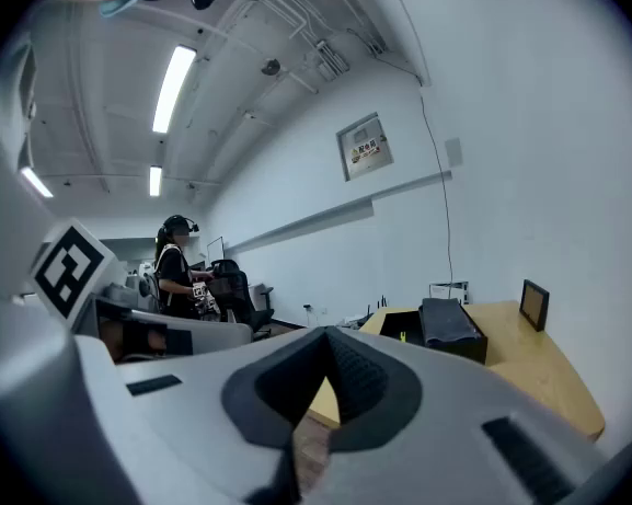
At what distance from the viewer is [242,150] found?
2.624 meters

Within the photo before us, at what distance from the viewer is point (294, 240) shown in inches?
83.87

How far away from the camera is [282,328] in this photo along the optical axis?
2.304 metres

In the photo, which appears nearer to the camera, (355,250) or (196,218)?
(355,250)

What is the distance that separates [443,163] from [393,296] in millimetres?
1088

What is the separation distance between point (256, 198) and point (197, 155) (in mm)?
1776

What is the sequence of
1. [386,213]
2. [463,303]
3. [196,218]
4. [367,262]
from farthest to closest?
[196,218] → [367,262] → [386,213] → [463,303]

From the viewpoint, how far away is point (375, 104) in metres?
1.123

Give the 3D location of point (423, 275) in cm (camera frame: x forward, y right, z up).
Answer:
(110.7, 81.1, -18.0)

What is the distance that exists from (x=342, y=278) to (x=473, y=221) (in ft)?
4.108

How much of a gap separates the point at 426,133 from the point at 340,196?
0.896 metres

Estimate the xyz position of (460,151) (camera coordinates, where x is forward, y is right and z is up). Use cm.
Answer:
(72.5, 91.0, 63.8)

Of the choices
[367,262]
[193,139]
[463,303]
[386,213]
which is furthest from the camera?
[193,139]

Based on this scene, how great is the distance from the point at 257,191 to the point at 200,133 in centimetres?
150.8

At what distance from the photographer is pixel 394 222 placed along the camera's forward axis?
1.219m

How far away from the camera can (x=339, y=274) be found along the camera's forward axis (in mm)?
1713

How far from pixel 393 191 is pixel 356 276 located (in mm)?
858

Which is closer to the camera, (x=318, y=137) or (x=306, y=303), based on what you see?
(x=318, y=137)

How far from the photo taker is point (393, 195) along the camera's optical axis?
47.23 inches

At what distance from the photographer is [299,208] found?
1.835 m

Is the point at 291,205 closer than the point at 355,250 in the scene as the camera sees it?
No

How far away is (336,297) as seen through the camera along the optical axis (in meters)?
1.751

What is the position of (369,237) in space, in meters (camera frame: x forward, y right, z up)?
(1.464, 0.493, 0.140)
